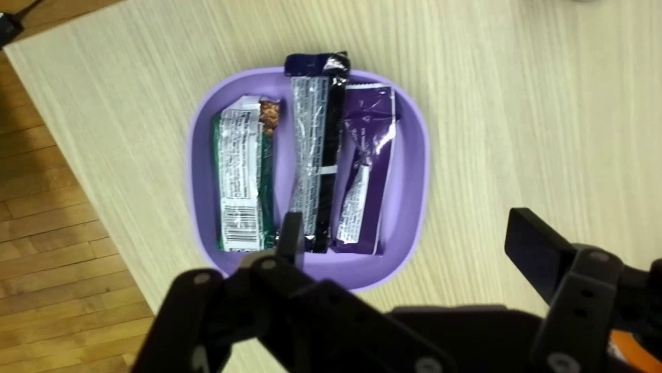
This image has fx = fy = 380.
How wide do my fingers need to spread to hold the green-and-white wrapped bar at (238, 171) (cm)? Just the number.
4.2

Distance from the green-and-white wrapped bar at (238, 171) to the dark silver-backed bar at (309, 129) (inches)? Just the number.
2.6

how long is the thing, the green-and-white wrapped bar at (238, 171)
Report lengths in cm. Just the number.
12.5

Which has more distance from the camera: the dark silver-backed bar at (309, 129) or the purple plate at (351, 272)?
purple plate

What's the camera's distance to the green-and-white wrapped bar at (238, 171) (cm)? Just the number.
28.8

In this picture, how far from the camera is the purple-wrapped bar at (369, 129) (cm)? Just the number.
27.2

